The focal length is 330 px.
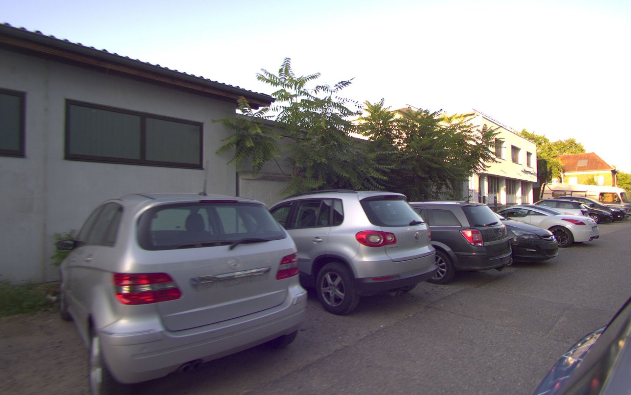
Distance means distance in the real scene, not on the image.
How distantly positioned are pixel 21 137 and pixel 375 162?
8.22 m

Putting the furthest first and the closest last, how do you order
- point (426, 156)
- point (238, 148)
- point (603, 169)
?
point (603, 169) → point (426, 156) → point (238, 148)

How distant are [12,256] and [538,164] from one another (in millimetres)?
49501

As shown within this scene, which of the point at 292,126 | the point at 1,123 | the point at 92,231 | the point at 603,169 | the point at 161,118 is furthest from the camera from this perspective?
the point at 603,169

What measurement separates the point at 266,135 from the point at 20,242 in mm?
4873

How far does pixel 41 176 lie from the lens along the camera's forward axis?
5.37 meters

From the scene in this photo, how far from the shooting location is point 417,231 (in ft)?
14.7

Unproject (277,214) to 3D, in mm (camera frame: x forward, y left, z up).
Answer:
(3295, 339, -202)

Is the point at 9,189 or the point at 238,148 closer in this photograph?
the point at 9,189

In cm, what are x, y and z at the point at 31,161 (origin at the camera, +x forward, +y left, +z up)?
(528, 452, 51)

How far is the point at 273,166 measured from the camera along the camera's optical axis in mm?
8860

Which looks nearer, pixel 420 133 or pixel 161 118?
pixel 161 118

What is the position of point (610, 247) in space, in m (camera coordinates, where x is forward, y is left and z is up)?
(9.84, -9.03, -1.56)

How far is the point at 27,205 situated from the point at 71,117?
1567mm

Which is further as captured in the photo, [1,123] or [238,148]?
[238,148]

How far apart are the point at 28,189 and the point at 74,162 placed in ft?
2.50

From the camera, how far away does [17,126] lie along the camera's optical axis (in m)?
5.19

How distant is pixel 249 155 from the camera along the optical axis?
27.4ft

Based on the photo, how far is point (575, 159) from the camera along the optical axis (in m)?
53.3

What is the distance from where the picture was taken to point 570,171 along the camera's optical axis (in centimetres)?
5212

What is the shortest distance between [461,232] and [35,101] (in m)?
7.44

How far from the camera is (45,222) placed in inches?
211

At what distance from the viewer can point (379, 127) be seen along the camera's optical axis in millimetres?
10960
